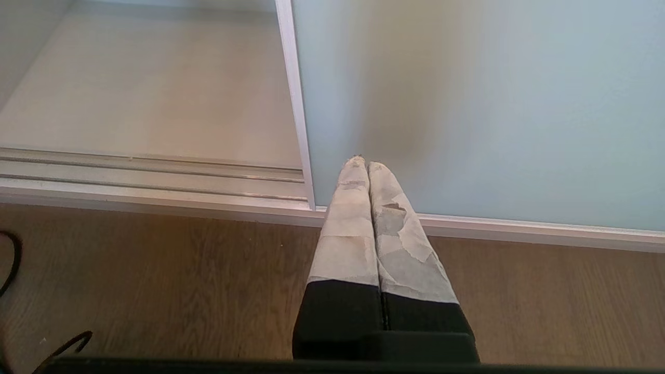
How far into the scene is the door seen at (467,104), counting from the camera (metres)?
0.389
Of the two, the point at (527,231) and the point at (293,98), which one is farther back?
point at (527,231)
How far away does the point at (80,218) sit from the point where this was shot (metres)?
0.742
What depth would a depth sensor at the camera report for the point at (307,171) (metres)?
0.542
